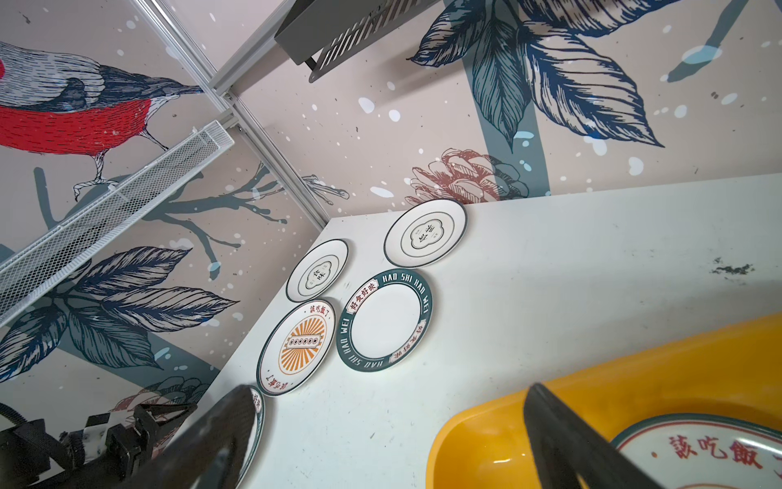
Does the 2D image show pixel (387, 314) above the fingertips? yes
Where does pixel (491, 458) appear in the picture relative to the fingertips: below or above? below
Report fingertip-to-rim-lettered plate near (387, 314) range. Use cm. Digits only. 38.0
